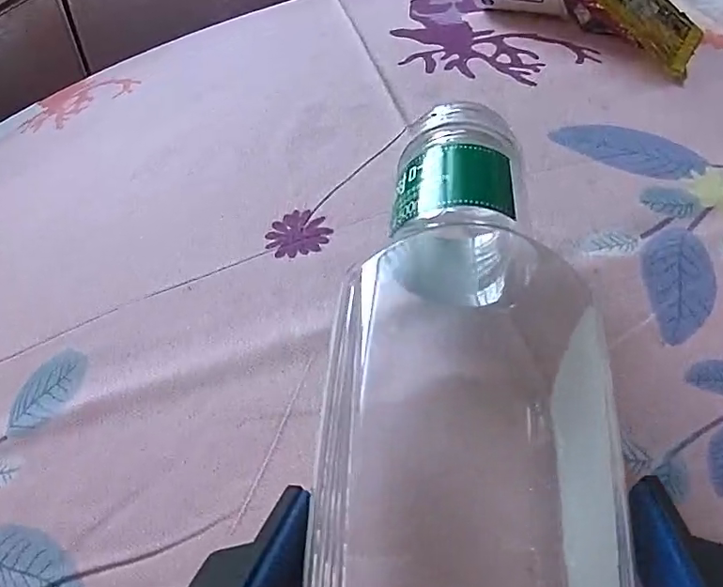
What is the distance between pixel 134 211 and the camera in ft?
0.83

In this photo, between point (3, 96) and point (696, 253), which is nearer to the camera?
point (696, 253)

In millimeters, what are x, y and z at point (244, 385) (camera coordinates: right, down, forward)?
(-38, 29, 182)

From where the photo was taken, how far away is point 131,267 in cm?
22.8

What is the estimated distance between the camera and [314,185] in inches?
9.46

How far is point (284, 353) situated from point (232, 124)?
153 millimetres

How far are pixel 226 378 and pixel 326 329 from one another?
0.04 m

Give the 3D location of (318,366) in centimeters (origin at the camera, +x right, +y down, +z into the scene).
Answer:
(-1.4, 2.3, 18.1)

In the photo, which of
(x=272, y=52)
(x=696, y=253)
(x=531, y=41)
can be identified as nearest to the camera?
(x=696, y=253)

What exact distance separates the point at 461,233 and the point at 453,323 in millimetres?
26

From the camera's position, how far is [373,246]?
0.21 metres

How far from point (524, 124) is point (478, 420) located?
0.613 feet

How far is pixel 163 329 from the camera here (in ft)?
0.67

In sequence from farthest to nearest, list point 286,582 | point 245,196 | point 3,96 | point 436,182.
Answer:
point 3,96
point 245,196
point 436,182
point 286,582

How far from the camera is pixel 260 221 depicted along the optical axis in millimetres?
231

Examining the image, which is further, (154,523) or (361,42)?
(361,42)

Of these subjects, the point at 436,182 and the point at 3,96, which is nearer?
the point at 436,182

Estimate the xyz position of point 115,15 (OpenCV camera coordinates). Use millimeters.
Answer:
(-289, -314, 560)

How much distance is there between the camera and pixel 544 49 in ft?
0.98

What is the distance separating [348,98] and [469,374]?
8.36 inches

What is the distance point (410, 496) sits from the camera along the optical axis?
9.6cm

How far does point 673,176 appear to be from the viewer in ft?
0.71

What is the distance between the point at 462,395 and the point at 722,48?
334 mm
